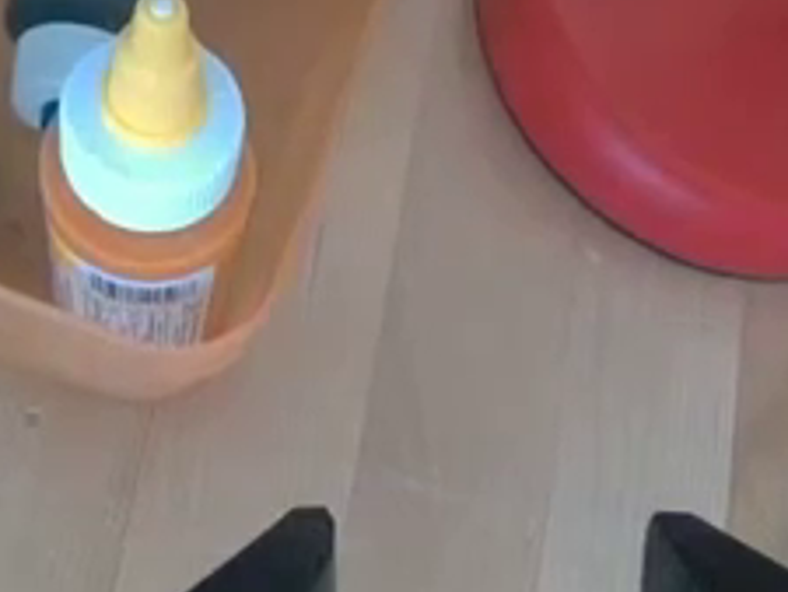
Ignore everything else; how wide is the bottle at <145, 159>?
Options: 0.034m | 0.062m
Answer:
0.034m
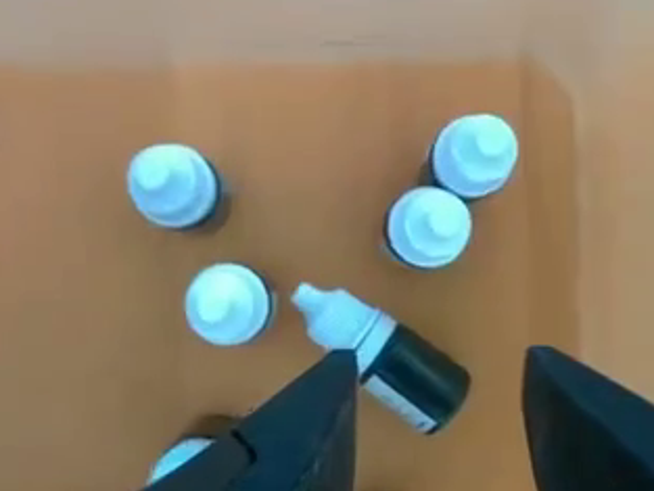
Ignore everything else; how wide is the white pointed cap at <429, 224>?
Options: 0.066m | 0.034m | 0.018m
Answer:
0.018m
